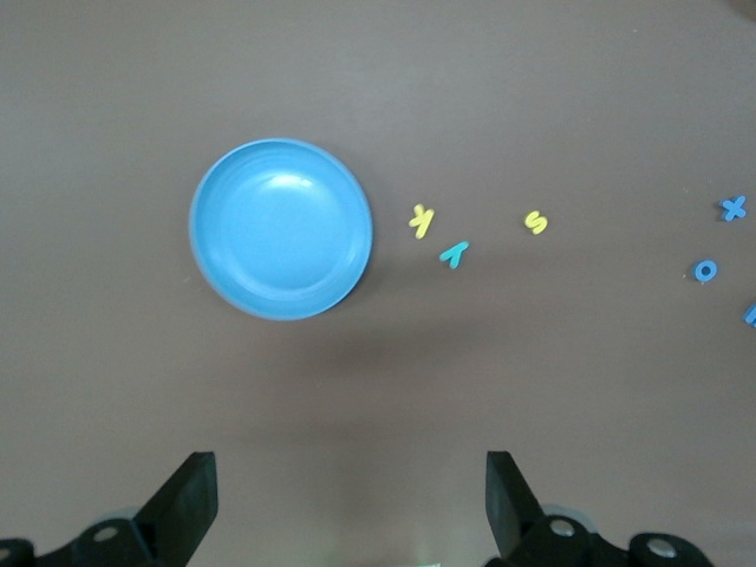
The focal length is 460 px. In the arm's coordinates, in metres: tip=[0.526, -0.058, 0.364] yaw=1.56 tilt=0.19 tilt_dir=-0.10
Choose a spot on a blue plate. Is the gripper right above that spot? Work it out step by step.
Blue plate: pixel (281, 223)
Where the gripper would land: (377, 251)
Gap right in the picture ≈ -0.107 m
Gap up in the picture ≈ 0.035 m
Picture right, in the arm's axes = (cos(yaw), sin(yaw)) = (cos(1.56), sin(1.56)) = (0.011, 1.000)
Picture up, in the arm's axes = (-sin(yaw), cos(yaw)) = (-1.000, 0.011)
Move = gap right * picture right + gap up * picture up = -0.107 * (0.011, 1.000) + 0.035 * (-1.000, 0.011) = (-0.036, -0.107) m
New position = tip + move = (0.526, -0.058) + (-0.036, -0.107) = (0.490, -0.165) m
Distance to move = sqrt((-0.036)^2 + (-0.107)^2) = 0.113 m
Lined up (within 0.02 m)? 0.113 >= 0.02, so no
